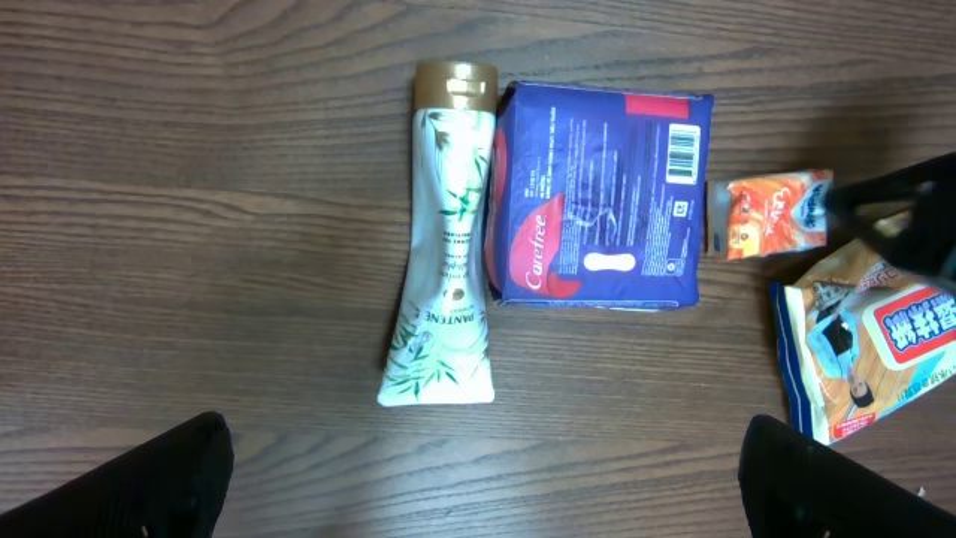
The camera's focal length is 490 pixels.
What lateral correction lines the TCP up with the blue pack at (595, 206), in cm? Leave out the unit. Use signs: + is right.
+6.4
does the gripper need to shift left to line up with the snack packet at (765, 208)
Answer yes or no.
no
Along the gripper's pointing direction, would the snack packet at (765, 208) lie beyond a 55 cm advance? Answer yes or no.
no
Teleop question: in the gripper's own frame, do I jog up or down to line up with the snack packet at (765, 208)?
down
